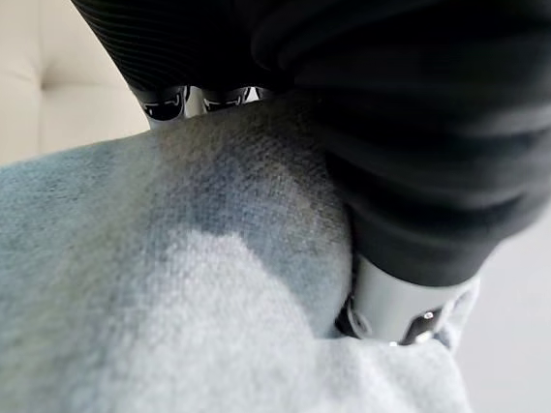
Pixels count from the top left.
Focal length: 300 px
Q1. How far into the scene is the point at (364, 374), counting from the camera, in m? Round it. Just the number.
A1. 0.08

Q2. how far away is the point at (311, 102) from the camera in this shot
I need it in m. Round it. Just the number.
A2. 0.09

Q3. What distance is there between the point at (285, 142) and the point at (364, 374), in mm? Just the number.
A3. 67

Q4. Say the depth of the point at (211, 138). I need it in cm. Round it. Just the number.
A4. 8

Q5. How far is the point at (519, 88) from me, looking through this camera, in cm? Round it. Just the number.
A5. 4

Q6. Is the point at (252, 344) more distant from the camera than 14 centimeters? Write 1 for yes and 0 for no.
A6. 0

